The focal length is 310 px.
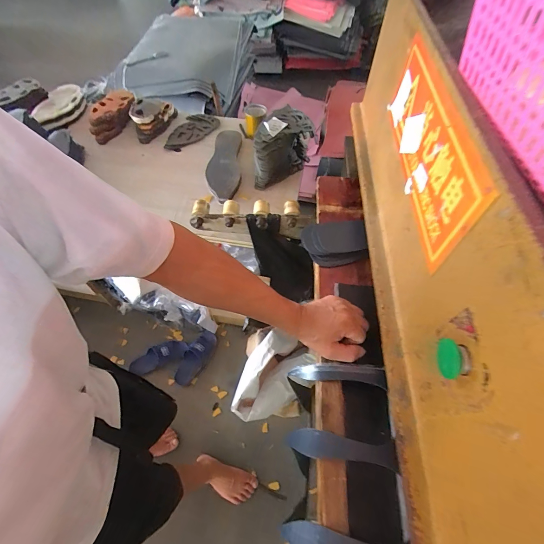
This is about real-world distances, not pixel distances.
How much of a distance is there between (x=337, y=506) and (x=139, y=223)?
16.83 inches

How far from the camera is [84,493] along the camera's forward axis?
0.479m

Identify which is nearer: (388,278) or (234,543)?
(388,278)

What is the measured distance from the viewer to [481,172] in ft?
0.968

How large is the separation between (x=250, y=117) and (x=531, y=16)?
92.2cm

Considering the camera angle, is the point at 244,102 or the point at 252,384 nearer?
the point at 252,384

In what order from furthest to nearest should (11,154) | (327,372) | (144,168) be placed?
(144,168)
(327,372)
(11,154)

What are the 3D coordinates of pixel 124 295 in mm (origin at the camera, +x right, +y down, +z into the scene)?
(-599, 95, 1243)

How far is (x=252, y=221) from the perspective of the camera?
0.743 metres

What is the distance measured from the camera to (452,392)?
0.321 m

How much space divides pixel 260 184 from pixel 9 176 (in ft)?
2.535

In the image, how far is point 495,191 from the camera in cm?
27.0

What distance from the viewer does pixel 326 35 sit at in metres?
2.308

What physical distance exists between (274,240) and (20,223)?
0.593 metres

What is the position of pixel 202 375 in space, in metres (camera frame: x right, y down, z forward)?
(-0.311, 0.465, 1.371)

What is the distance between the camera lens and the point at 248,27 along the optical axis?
7.492ft

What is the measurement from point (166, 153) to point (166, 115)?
167mm

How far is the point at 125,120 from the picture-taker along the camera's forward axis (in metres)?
1.078

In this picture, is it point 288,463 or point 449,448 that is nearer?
point 449,448

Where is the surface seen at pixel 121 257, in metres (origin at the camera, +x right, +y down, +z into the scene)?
(-0.166, -0.016, 0.337)

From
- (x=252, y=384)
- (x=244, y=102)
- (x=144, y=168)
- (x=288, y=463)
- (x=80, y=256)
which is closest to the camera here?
(x=80, y=256)

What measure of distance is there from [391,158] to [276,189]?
1.563ft

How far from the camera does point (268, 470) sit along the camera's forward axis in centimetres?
116.9
